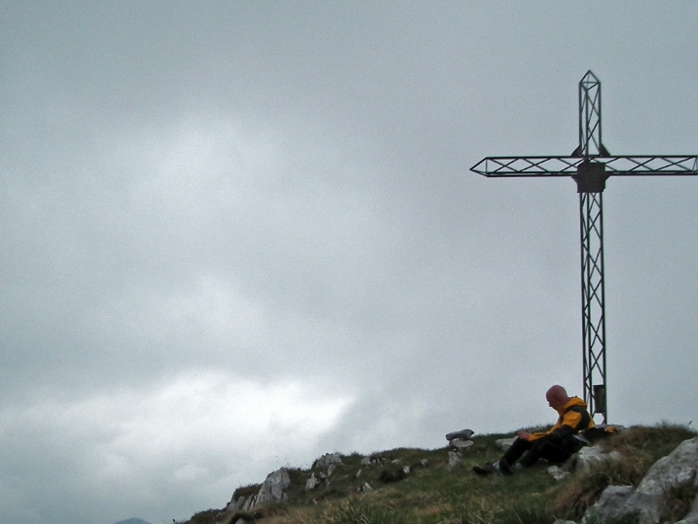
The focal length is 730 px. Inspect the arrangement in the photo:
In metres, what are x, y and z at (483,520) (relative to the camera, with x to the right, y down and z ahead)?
(1.63, 3.17, 8.66)

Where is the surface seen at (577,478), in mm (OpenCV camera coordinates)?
(2927, 2817, 9312)

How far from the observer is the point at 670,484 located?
794cm

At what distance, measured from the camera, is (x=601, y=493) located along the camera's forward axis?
851cm

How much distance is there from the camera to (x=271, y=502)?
18497 mm

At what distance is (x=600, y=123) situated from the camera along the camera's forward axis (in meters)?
25.2

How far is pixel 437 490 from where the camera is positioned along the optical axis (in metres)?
14.1

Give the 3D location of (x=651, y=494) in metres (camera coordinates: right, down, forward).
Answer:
(3.14, 2.46, 7.59)

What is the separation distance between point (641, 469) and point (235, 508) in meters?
17.6

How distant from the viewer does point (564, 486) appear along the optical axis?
9576mm

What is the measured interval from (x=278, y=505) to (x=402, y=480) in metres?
3.75

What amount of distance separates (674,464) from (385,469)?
1410cm

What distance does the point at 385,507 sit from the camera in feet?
35.1

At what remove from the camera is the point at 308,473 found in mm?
25363

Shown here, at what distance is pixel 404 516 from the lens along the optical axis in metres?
9.69
